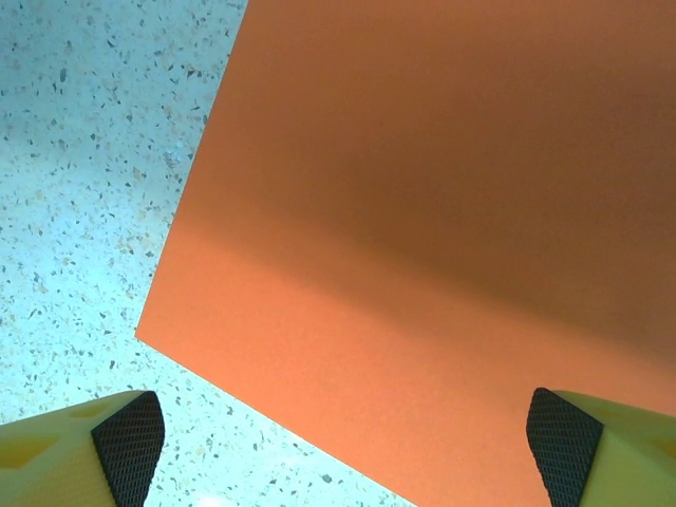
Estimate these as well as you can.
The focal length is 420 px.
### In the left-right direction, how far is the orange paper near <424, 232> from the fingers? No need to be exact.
Close to 0.03 m right.

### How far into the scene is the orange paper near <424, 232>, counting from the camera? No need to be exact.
Around 0.14 m.

